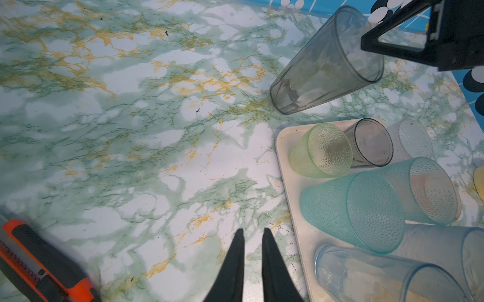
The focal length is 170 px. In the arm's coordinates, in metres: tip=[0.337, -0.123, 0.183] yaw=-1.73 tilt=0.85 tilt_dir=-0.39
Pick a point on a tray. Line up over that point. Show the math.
Tray: at (288, 136)
Spot straight below the gripper: (220, 219)
Offset right in the image ≈ 0.114 m
Offset up in the image ≈ 0.130 m
Image right, in the arm's axes = (cos(yaw), sin(yaw)) = (cos(-1.73), sin(-1.73)) = (-0.159, -0.987)
Image up, in the arm's axes = (-sin(yaw), cos(yaw)) = (0.987, -0.159)
Move = offset right × image right + offset up × image up = 0.114 × (-0.159, -0.987) + 0.130 × (0.987, -0.159) = (0.110, -0.133) m
Target = tip + move = (0.337, -0.123) + (0.110, -0.133) = (0.447, -0.256) m
Distance to move = √(0.110² + (-0.133)²) = 0.173 m
Lined up before the move (within 0.02 m)? 0.173 ≥ 0.02, so no
